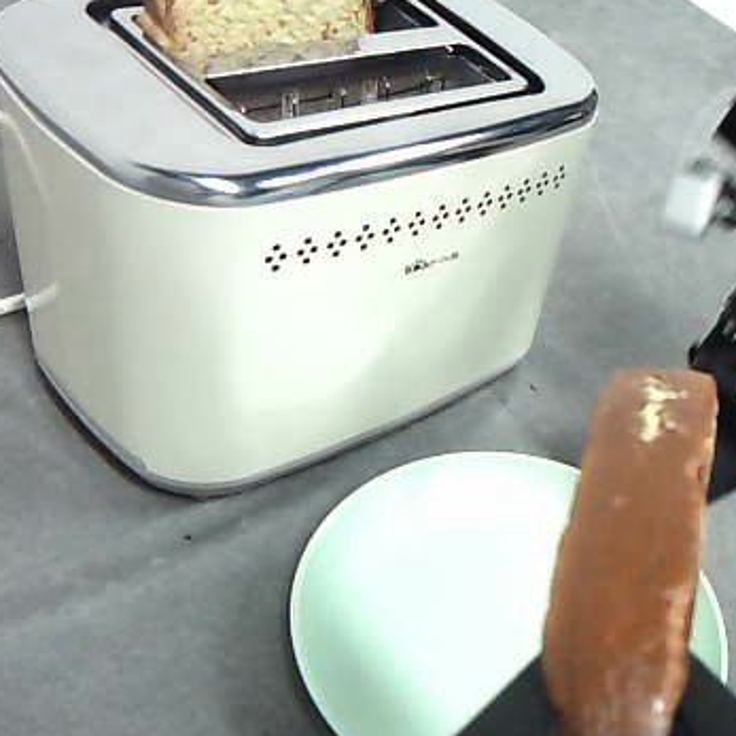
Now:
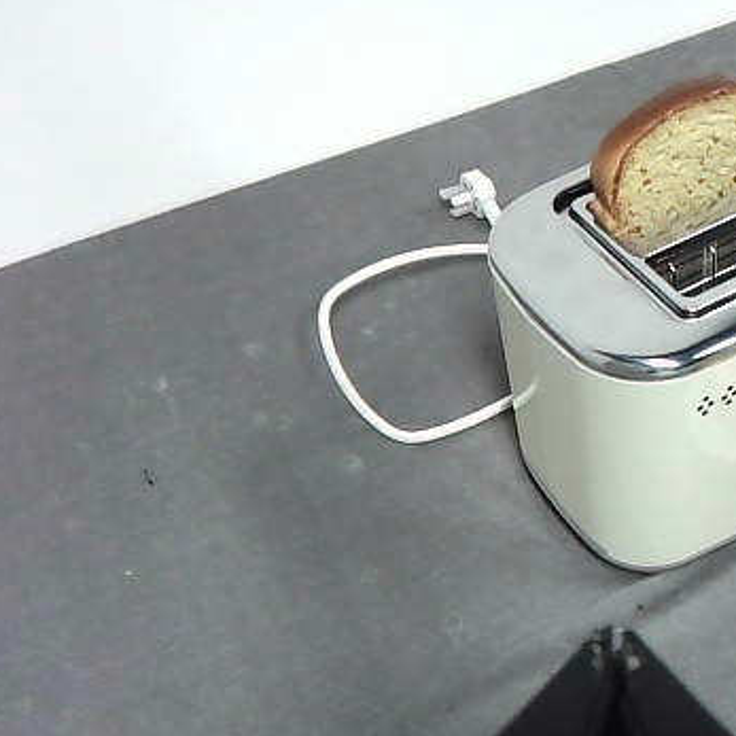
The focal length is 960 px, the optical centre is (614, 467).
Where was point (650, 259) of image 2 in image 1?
[210, 81]
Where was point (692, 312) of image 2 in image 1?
[261, 140]
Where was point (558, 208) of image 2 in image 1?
[94, 16]
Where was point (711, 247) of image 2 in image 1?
[293, 98]
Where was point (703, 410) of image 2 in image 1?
[272, 263]
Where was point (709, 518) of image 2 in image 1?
[282, 424]
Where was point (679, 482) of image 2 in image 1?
[242, 364]
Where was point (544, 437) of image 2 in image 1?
[61, 311]
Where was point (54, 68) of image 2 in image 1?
out of view
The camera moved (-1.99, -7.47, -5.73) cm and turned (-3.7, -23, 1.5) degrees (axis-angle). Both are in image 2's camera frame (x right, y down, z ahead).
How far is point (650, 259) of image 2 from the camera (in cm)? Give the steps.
In image 1: (210, 81)
Lens distortion: small
Without the rotation = (210, 81) rotated by (3.7, 23, -1.5) degrees = (602, 47)
Shift in y = 47 − 259 = -212 px
Pixels from centre = 47 − 467 = -420 px
Depth = (focal length × move down − pixels from centre × move ahead) / shift = (960 × (-7.47) − (-420) × (-5.73)) / (-212) = (-7171.2 − 2406.6) / (-212) = -9577.8 / (-212) = 45.2 cm
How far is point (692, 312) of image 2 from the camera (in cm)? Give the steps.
In image 1: (261, 140)
Lens distortion: small
Without the rotation = (261, 140) rotated by (3.7, 23, -1.5) degrees = (649, 96)
Shift in y = 96 − 312 = -216 px
Pixels from centre = 96 − 467 = -371 px
Depth = (focal length × move down − pixels from centre × move ahead) / shift = (960 × (-7.47) − (-371) × (-5.73)) / (-216) = (-7171.2 − 2125.83) / (-216) = -9297.03 / (-216) = 43.0 cm
